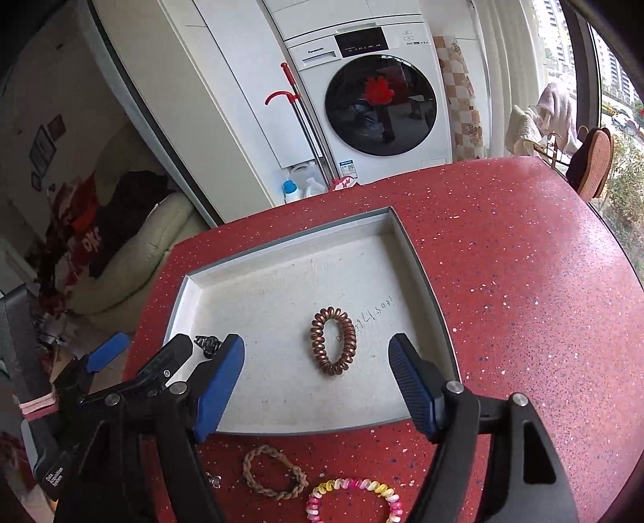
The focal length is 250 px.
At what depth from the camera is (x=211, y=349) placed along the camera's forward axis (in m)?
0.242

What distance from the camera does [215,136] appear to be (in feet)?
2.448

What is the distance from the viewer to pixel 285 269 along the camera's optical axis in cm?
30.3

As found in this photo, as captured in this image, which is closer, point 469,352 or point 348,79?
point 469,352

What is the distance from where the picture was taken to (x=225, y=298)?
1.023 ft

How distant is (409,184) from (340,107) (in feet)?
2.637

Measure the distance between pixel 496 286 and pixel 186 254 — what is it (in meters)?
0.498

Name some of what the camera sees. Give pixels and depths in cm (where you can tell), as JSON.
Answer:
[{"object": "red speckled table", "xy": [502, 262], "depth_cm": 20.4}, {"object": "copper spiral hair tie", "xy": [333, 340]}, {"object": "shallow white tray", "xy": [281, 249], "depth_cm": 29.9}, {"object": "pink-yellow spiral tie", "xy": [354, 499]}, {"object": "braided tan tie", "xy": [273, 470]}]

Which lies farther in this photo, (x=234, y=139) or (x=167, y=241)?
(x=167, y=241)

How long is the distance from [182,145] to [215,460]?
991mm

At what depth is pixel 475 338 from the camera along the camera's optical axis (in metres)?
0.175

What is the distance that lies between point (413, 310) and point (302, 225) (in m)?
0.210

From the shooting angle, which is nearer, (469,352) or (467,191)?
(469,352)

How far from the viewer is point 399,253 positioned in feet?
0.844

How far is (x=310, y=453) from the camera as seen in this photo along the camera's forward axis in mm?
164

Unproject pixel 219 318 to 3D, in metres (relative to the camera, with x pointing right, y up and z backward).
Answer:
(-0.122, -0.055, -0.294)

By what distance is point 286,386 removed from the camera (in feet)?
0.680

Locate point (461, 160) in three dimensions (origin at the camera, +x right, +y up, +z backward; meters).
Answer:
(0.768, 0.603, -1.038)
